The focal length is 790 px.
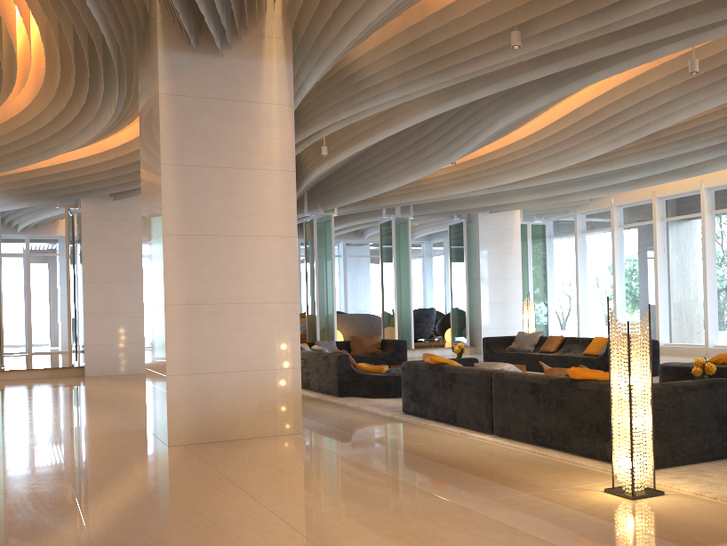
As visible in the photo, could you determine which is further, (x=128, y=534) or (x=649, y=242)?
(x=649, y=242)

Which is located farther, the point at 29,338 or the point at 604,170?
the point at 29,338

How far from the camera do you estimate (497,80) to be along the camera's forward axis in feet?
28.1

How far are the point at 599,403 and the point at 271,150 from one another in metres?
3.83

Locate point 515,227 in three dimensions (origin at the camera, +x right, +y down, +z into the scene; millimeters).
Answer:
(3863, -1165, 20003)

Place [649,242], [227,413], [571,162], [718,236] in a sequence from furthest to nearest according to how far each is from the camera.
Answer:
[649,242] → [718,236] → [571,162] → [227,413]

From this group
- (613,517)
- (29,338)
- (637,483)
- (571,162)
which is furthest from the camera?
(29,338)

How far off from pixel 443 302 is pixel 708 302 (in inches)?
456

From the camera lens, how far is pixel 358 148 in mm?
11669

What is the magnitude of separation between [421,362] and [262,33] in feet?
11.9

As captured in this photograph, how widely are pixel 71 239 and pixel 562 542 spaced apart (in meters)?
14.9

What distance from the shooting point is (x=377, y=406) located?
9256 mm

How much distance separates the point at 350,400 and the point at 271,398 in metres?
2.76

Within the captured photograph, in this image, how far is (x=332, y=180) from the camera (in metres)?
17.1

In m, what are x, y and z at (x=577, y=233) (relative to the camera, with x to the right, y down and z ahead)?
(5.42, -1.00, 19.84)

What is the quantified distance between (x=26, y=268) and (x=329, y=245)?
9421 mm

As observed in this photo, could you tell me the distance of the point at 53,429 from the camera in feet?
27.3

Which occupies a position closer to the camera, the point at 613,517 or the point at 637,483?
the point at 613,517

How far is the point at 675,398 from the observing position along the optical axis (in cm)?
529

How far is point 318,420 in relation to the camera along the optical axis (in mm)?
8388

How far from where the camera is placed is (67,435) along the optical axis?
789 centimetres

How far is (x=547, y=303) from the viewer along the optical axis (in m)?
20.9

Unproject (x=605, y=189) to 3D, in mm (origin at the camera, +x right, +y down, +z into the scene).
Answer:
(5138, -1763, 16603)
